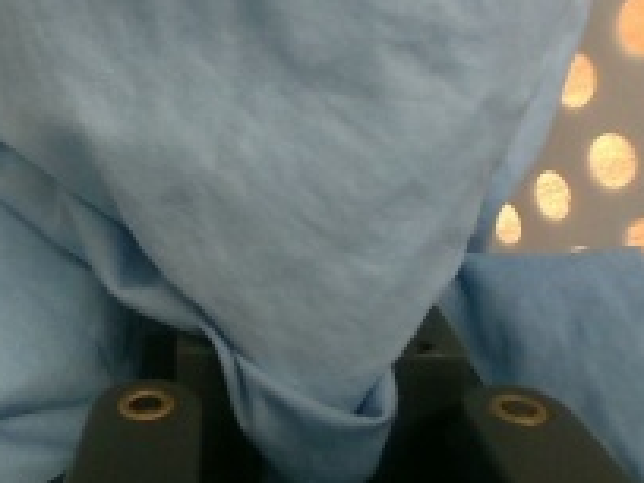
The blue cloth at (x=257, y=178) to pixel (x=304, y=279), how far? 1.2cm.
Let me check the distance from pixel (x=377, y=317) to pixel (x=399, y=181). 1.5cm.
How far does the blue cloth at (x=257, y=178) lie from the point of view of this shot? 7.5cm.
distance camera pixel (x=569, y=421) 7.4cm.
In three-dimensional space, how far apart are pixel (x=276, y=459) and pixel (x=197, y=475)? 2.0cm.
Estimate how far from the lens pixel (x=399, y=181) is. 7.7cm.
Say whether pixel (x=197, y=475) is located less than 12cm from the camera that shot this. Yes.
